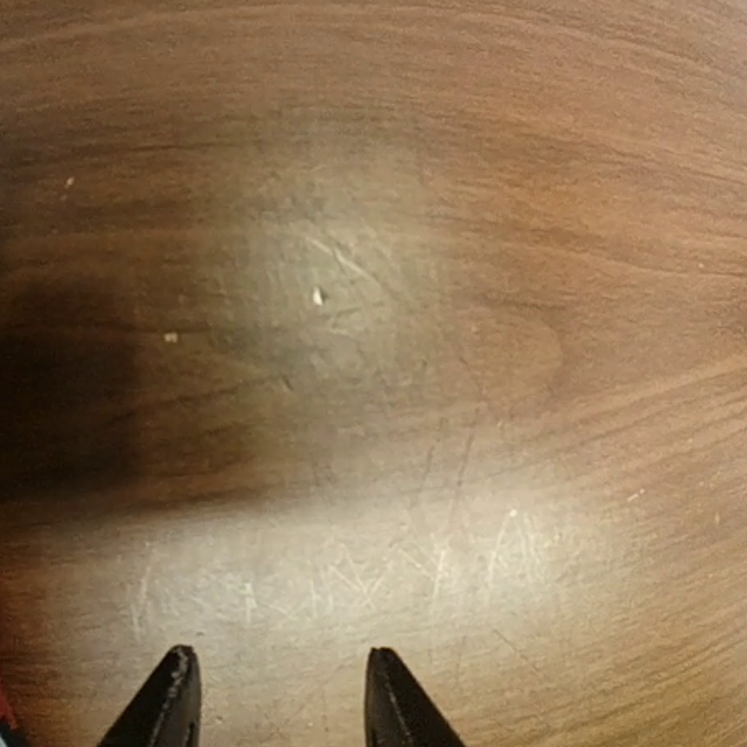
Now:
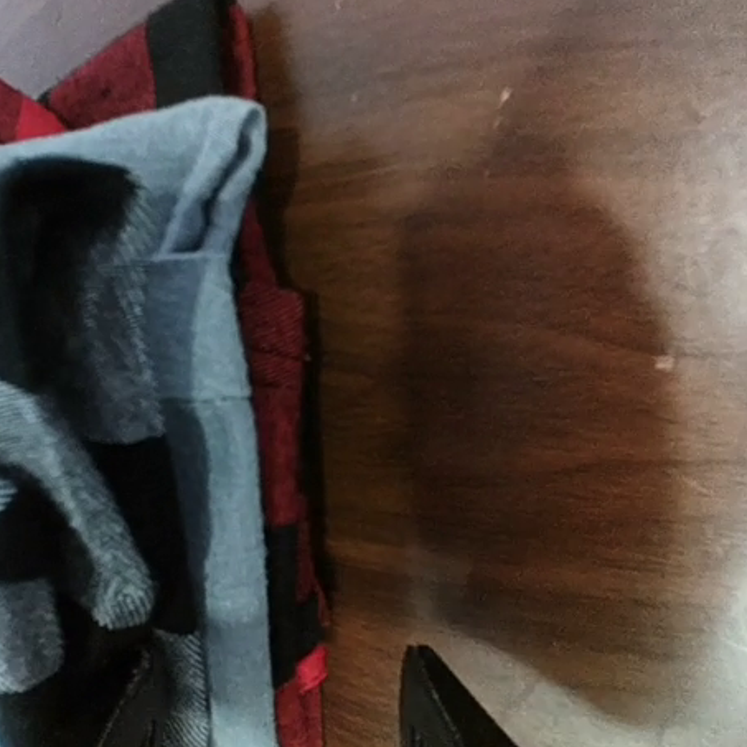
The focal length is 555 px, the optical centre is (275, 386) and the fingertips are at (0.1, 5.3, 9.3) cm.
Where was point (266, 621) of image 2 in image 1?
out of view
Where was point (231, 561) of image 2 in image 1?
out of view
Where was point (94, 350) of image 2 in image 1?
out of view
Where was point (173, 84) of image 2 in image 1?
out of view
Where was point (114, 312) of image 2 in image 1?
out of view
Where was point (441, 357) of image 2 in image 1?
[28, 354]
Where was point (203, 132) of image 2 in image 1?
out of view
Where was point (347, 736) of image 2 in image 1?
[25, 689]
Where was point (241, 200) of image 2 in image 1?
out of view
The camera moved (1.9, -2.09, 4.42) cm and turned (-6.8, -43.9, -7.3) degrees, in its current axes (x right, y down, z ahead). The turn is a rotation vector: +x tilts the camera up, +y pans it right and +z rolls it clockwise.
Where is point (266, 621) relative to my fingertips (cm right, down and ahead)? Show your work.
Match in image 1: out of view, so can't triangulate
Depth by eye ≈ 9.4 cm
Right of the camera ≈ -0.2 cm
Down from the camera ≈ 4.2 cm
From the fingertips = (right, down, depth) - fingertips = (-0.2, 4.2, 9.4) - (0.1, 5.3, 9.3) = (-0.3, -1.1, 0.1) cm
Between the fingers? maybe
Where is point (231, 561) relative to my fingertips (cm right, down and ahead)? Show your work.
Match in image 1: out of view, so can't triangulate
Depth by eye ≈ 9.0 cm
Right of the camera = (x - centre x) · depth / focal length = (231 - 275) · 9.0 / 555 = -0.7 cm
Down from the camera = (y - centre y) · depth / focal length = (561 - 386) · 9.0 / 555 = 2.8 cm
From the fingertips = (right, down, depth) - fingertips = (-0.7, 2.8, 9.0) - (0.1, 5.3, 9.3) = (-0.8, -2.5, -0.3) cm
Between the fingers? no
